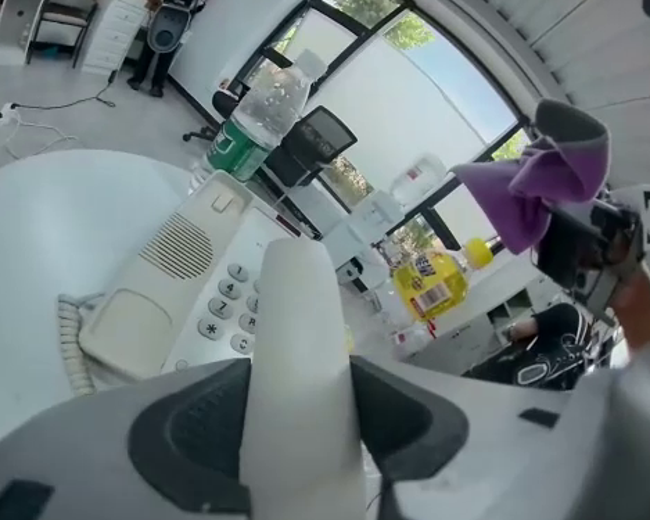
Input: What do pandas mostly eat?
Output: Bamboo
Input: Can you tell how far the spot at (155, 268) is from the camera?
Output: 0.124 m
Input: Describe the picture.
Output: A gripper holds a long white object over a white table with a corded phone and several bottles, in a tilted view of a room.
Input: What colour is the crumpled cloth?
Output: Purple and grey
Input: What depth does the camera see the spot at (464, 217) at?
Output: 2.085 m
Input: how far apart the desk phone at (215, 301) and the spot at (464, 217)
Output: 2.575 m
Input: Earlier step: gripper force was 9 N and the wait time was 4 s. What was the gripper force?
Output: 9 N
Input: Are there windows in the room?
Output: Yes, there are large windows in the background.
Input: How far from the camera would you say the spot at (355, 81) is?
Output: 1.821 m
